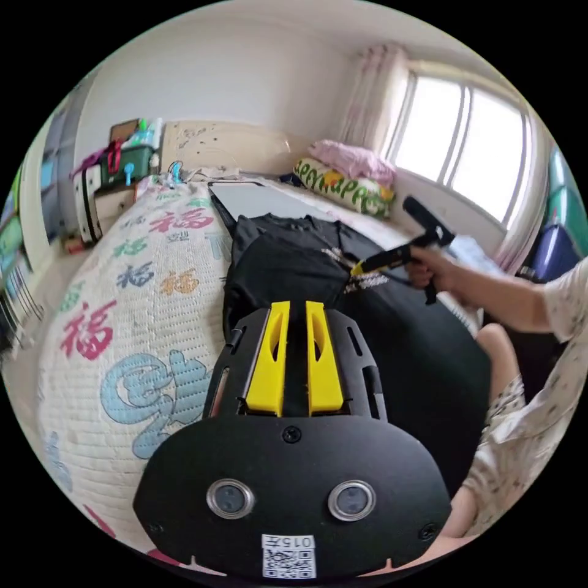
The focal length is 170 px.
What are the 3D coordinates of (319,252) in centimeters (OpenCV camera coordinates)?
(6.7, -13.4, 46.7)

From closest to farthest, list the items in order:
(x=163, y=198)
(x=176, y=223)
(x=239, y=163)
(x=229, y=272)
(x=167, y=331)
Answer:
(x=167, y=331) < (x=229, y=272) < (x=176, y=223) < (x=163, y=198) < (x=239, y=163)

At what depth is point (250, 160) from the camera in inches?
70.77

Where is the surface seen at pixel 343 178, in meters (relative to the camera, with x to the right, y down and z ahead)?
(0.482, -1.221, 1.441)

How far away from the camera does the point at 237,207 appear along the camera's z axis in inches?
27.09

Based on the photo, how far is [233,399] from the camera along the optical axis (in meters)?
0.061

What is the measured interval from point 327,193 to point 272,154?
1.143 meters

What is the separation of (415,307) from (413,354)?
0.170 m

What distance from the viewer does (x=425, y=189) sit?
1311 millimetres

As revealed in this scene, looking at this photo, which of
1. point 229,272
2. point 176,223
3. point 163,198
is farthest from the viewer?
point 163,198

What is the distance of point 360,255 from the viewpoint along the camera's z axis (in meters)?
0.540

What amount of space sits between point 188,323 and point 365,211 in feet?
5.963

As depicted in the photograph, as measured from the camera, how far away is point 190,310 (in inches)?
10.42

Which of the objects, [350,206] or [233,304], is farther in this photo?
[350,206]

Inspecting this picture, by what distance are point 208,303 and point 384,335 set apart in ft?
1.121

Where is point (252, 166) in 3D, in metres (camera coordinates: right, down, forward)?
(-0.583, -1.797, 1.860)

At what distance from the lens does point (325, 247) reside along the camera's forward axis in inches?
20.87

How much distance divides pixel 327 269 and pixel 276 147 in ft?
8.287

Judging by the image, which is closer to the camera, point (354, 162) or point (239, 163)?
point (354, 162)

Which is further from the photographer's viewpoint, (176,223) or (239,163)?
(239,163)

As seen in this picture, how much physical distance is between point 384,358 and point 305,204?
1.017 m

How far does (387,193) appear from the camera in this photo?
1.531m

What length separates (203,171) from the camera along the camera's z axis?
52.30 inches
